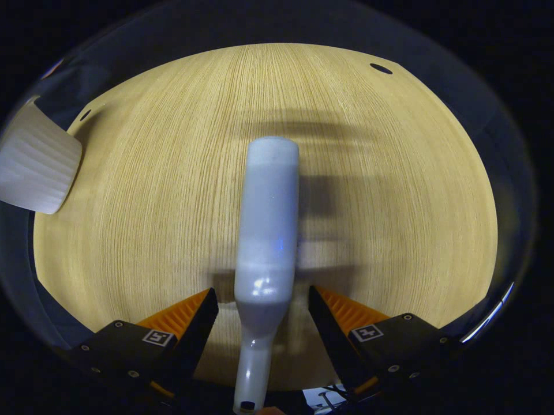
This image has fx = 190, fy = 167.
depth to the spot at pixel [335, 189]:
156 mm
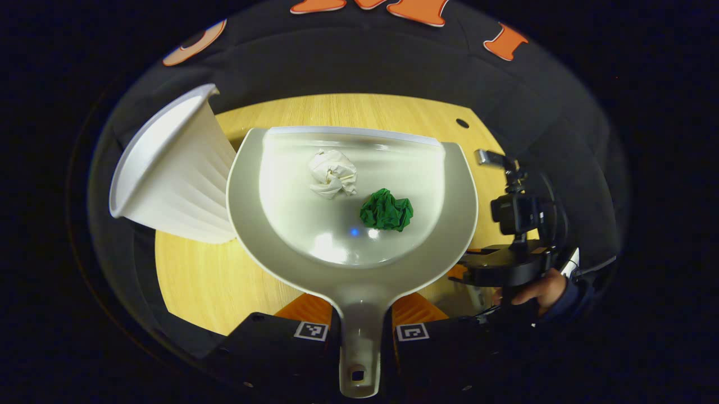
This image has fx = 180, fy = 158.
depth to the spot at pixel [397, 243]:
151 mm
